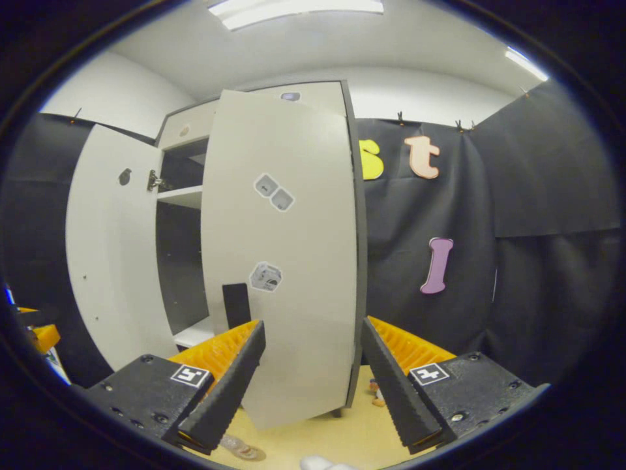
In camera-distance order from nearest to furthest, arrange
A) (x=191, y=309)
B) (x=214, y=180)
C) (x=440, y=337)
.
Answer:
(x=214, y=180), (x=191, y=309), (x=440, y=337)

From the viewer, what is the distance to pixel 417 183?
2.881 feet

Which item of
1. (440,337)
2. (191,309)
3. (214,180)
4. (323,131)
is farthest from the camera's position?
(440,337)

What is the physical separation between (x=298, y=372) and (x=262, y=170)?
0.44m

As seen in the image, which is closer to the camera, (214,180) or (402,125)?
(214,180)

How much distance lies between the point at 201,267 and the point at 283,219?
0.48 metres

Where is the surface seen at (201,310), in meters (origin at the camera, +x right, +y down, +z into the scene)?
(-0.389, 0.298, 0.611)

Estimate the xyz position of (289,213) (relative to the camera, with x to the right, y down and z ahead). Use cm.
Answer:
(-3.7, -3.9, 33.6)

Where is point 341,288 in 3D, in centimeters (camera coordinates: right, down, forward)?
(5.1, 10.7, 35.9)

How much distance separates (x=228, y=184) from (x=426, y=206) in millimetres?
873

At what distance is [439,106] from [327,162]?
1.21 m

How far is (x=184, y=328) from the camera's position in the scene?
0.49 meters

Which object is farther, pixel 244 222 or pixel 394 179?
pixel 394 179

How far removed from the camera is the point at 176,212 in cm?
50.9

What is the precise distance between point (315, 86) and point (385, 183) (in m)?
0.64

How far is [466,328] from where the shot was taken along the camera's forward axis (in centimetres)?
75.6

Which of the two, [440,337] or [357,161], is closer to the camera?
[357,161]

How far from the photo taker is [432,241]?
2.769ft

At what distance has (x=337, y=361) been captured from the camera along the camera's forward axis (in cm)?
35.6

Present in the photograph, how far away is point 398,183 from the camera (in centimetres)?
90.0

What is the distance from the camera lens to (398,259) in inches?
34.47

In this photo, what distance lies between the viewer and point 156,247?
42.7cm

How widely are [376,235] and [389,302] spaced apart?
1.173 feet
